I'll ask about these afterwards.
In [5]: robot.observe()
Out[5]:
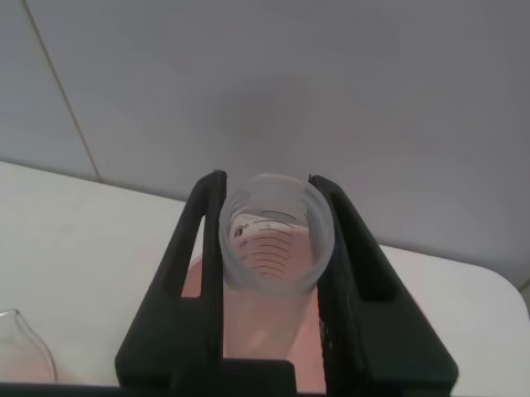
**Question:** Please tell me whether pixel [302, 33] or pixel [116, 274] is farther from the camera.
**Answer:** Pixel [116, 274].

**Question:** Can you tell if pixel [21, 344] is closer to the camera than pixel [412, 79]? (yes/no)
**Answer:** No.

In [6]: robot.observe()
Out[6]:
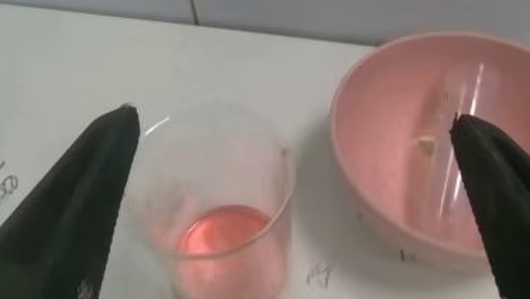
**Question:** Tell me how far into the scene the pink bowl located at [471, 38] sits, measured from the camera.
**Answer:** 28.8 centimeters.

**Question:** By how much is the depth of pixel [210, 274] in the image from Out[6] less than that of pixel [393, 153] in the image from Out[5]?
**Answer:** 4.5 centimeters.

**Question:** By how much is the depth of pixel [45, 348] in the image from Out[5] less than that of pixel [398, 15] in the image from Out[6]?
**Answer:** 12.0 centimeters.

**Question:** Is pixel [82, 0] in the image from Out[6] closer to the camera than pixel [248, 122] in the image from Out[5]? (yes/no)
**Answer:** No.

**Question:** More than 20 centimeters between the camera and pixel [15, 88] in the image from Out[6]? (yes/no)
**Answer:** Yes.

